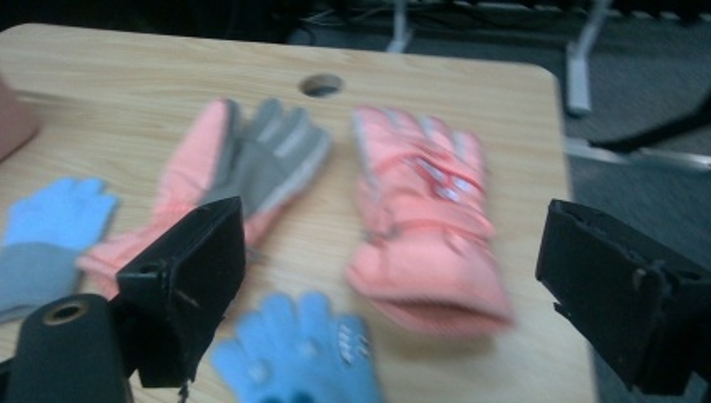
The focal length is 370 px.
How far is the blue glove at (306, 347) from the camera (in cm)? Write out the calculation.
Real span ≈ 9.1 cm
Endpoints: (217, 347), (368, 347)
Span in the image = 368 − 217 = 151 px
Distance from the camera = focal length × real span ÷ span in the image = 370 × 9.1 ÷ 151 = 22.3 cm
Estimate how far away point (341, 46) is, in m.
1.670
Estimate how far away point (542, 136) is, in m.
0.335
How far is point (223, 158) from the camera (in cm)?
27.8
